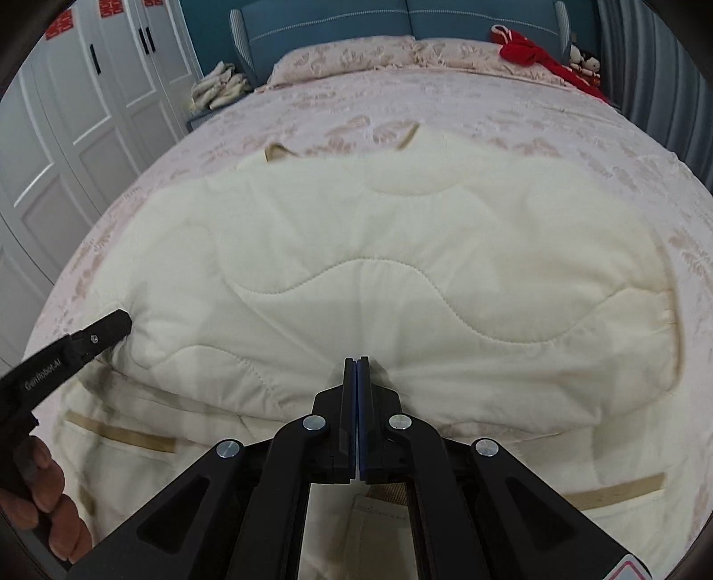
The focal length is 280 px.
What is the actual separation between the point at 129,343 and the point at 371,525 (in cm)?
17.5

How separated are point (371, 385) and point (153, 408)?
139 millimetres

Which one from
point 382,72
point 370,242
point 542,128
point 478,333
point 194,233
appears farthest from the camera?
point 382,72

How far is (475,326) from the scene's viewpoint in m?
0.097

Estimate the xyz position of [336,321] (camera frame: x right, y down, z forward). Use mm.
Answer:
(-9, 8, 113)

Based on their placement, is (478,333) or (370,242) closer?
(478,333)

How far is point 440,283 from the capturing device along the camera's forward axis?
0.107 metres

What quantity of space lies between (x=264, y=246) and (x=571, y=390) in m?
0.153

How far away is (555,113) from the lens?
410 millimetres

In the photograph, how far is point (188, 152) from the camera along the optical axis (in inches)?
20.58

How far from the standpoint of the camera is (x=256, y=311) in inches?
4.74

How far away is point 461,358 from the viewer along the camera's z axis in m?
0.097

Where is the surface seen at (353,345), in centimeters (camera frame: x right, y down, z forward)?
(-0.2, 1.8, 11.1)

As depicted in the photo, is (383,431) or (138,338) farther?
(138,338)

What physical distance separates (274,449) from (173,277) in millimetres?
131

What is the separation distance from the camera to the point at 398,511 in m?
0.094

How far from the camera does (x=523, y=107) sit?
0.417 m
